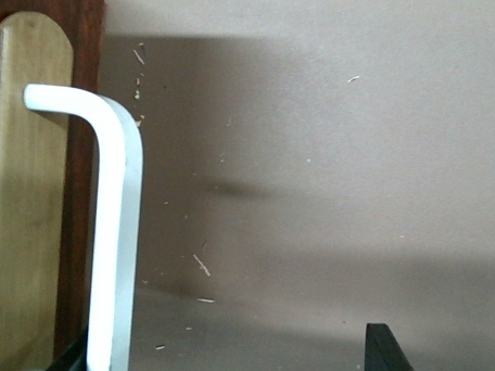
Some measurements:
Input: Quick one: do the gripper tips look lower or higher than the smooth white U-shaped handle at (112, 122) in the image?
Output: In the image, the gripper tips appear lower than the smooth white U-shaped handle at (112, 122).
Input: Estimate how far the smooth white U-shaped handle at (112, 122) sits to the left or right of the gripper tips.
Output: 1.2 in to the left, more or less.
